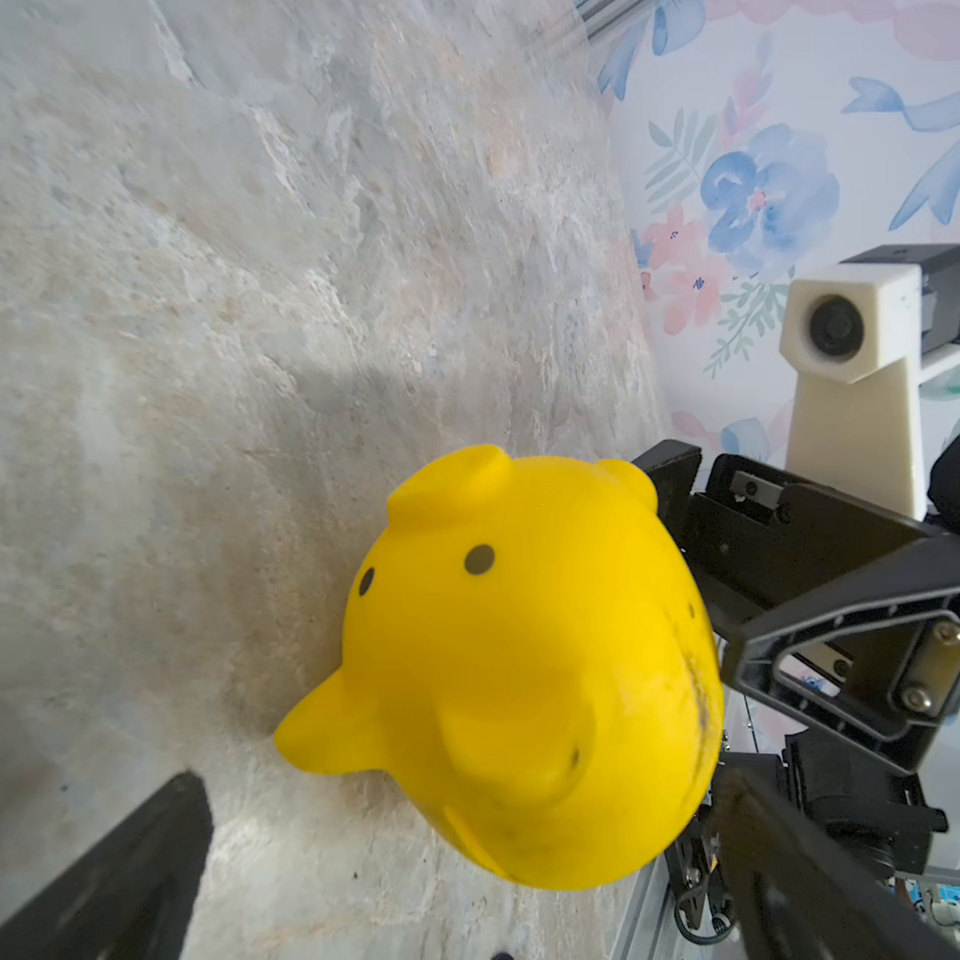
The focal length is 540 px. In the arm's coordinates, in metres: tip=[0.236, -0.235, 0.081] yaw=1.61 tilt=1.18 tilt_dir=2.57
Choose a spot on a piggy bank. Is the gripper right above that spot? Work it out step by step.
Piggy bank: pixel (523, 685)
Going straight down, the gripper lands at: (293, 779)
Error right in the picture ≈ 0.012 m
Error up in the picture ≈ 0.017 m
Picture right, in the arm's axes = (cos(yaw), sin(yaw)) = (cos(1.61), sin(1.61)) = (-0.039, 0.999)
Picture up, in the arm's axes = (-sin(yaw), cos(yaw)) = (-0.999, -0.039)
Move = error right × picture right + error up × picture up = 0.012 × (-0.039, 0.999) + 0.017 × (-0.999, -0.039) = (-0.017, 0.011) m
New position = tip + move = (0.236, -0.235) + (-0.017, 0.011) = (0.219, -0.224) m
Distance to move = √((-0.017)² + 0.011²) = 0.02025 m
Lined up (within 0.02 m)? 0.02025 ≥ 0.02, so no
